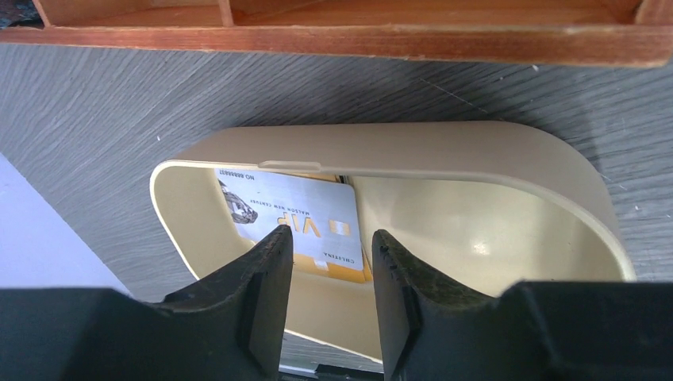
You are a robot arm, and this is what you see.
Query: Give the along-axis distance from the fingertip plane to the white VIP card located at (272, 198). Answer in cm. Just the number.
Result: 3.0
Query: If I wanted my jaws lined up with the white VIP card located at (272, 198), how far would I slide sideways (cm)? Just the number. Count left as positive.
Result: +3.1
